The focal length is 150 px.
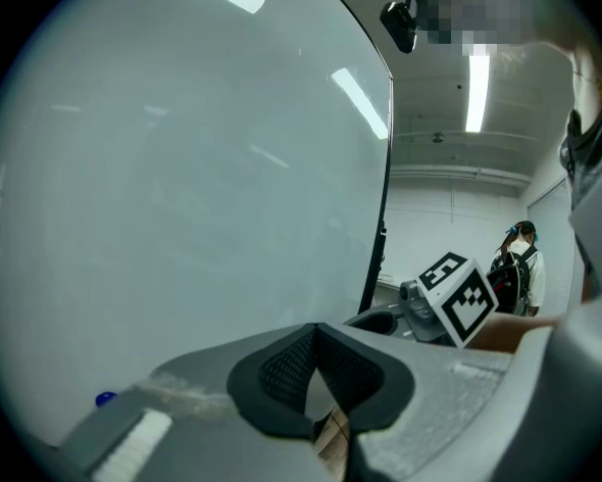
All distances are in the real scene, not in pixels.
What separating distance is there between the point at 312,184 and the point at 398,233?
2.62 meters

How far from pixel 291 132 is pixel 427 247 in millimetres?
2670

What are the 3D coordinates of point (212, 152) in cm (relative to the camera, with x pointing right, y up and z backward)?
(-6.1, 6.1, -9.1)

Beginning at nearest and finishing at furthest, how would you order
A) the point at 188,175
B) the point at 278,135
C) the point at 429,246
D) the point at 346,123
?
the point at 188,175 → the point at 278,135 → the point at 346,123 → the point at 429,246

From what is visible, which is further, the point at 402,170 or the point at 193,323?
the point at 402,170

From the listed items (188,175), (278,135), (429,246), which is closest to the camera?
(188,175)

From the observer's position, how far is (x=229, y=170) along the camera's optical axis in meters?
0.10

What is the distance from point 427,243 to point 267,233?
2.69 m

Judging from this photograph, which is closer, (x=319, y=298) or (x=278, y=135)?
(x=278, y=135)

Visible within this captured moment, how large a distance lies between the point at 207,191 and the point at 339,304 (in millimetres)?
248

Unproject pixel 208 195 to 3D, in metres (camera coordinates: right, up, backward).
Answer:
(-0.063, 0.031, -0.096)

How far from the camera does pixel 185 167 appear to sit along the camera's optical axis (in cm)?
8.1

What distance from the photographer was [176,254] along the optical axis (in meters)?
0.09

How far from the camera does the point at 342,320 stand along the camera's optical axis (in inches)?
10.43

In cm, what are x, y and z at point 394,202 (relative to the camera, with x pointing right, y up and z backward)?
(161.1, 67.4, -237.0)

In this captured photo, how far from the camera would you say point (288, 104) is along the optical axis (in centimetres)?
11.9

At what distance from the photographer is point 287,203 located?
5.71 inches

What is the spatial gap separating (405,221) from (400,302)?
2.62 meters

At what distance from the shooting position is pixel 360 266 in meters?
0.28

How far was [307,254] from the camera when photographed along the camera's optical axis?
0.18 metres

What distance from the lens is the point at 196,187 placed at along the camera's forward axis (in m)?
0.09

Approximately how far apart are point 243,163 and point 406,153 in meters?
2.96

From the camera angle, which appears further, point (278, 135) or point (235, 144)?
point (278, 135)
